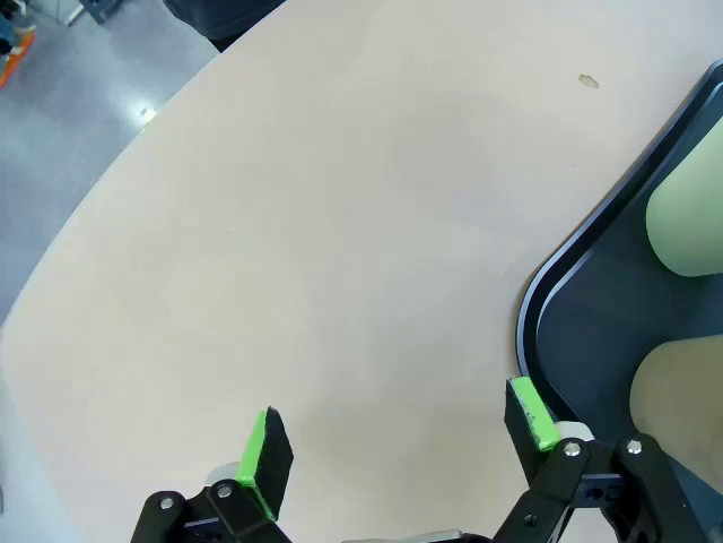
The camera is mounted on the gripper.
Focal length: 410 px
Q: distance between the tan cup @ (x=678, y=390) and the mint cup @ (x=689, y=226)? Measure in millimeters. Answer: 87 mm
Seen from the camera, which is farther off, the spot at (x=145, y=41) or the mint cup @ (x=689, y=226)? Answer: the spot at (x=145, y=41)
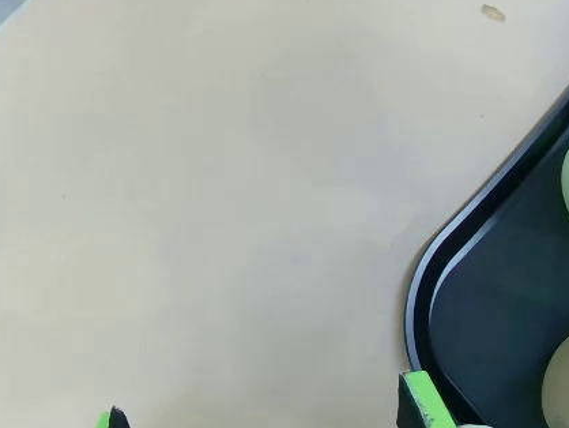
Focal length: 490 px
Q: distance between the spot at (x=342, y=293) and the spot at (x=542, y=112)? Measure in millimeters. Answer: 157 mm
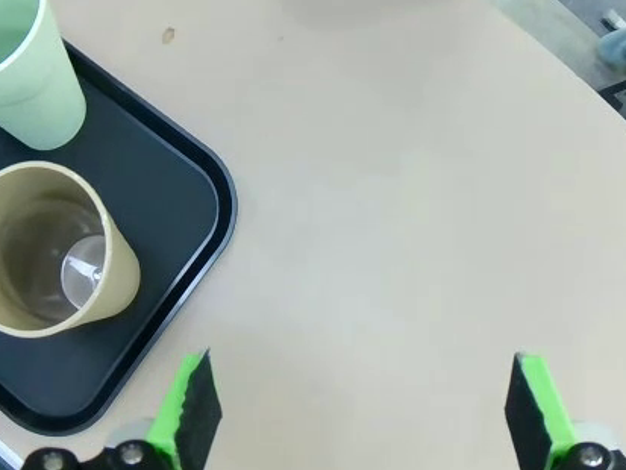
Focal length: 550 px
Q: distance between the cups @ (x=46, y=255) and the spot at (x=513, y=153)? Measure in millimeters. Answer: 411 mm
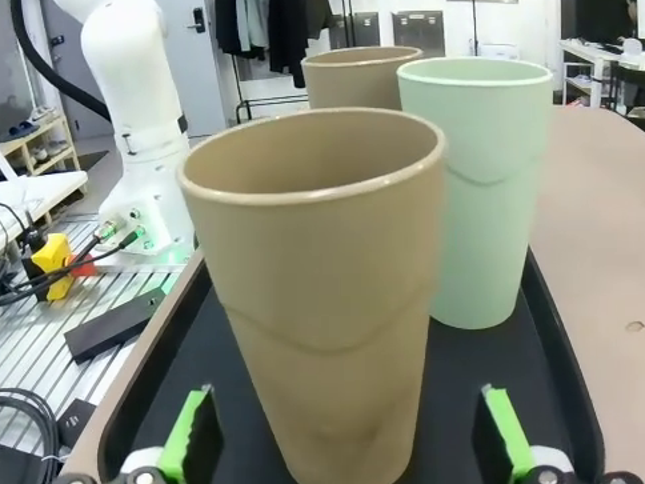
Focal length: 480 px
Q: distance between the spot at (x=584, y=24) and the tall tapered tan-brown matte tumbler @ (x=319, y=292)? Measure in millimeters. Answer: 4582 mm
